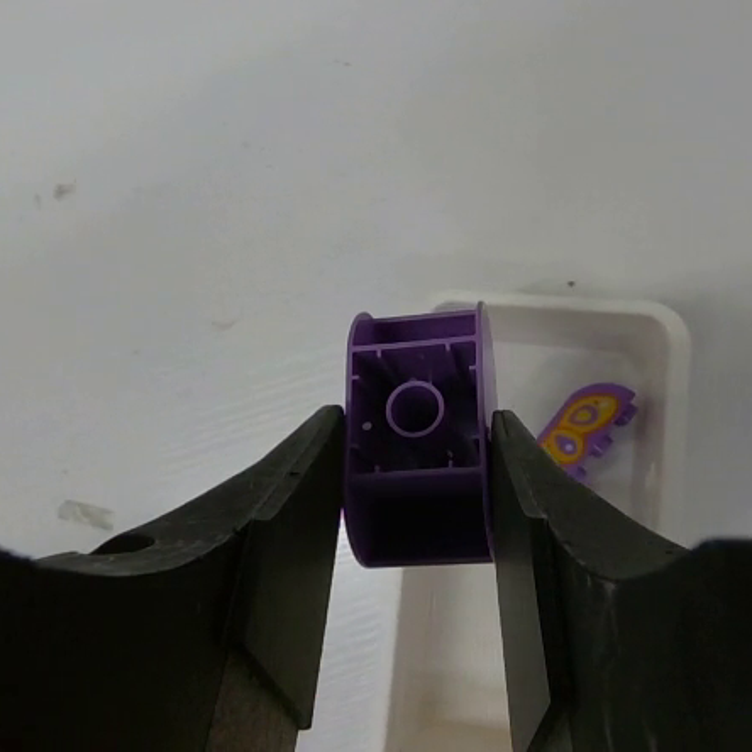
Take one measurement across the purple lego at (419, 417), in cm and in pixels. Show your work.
Actual size ≈ 5.5 cm
Endpoints: (417, 564), (421, 315)
Size in the image = √((421 - 417)² + (564 - 315)²) = 249 px
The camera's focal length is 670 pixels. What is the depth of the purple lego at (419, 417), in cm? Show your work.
Depth = focal length · actual size / size in the image = 670 · 5.5 / 249 = 14.8 cm
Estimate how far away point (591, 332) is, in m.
0.266
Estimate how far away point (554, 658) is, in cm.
6.1
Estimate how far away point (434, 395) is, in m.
0.146
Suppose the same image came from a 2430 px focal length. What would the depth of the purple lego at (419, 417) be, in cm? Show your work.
Depth = focal length · actual size / size in the image = 2430 · 5.5 / 249 = 53.7 cm
